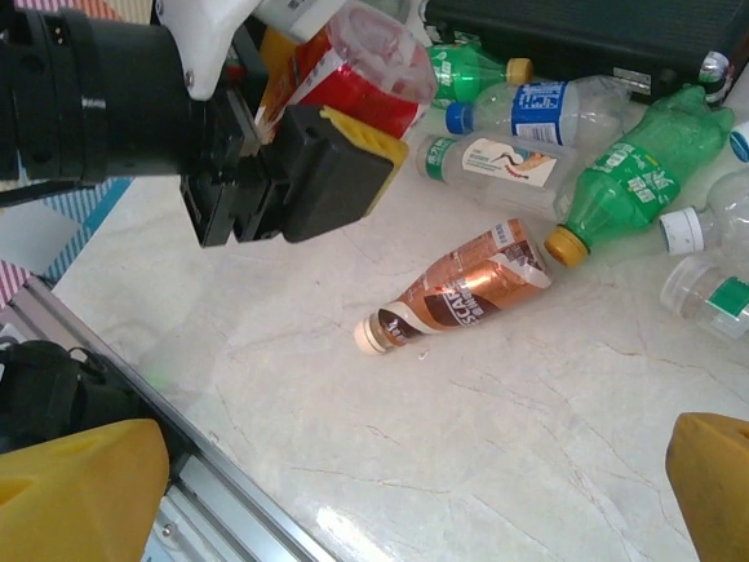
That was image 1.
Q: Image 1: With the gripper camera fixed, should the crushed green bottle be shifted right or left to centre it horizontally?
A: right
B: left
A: B
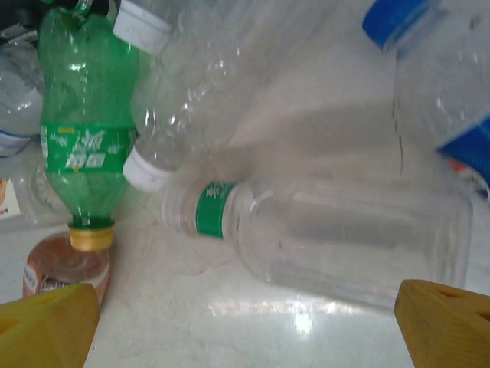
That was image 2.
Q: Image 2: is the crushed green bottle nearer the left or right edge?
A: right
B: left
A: B
